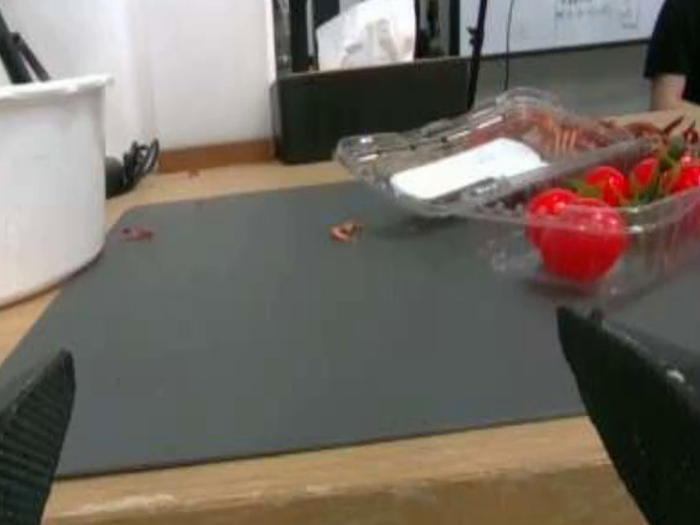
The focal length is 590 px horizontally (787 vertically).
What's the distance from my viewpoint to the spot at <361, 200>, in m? That's 0.482m.
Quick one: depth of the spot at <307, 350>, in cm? 25.2cm, roughly.
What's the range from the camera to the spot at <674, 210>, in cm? Close to 26.9cm.
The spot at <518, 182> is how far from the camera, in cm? It's roughly 35.5cm from the lens.
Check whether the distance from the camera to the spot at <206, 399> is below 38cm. Yes.
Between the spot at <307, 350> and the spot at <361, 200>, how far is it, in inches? Close to 9.5in.
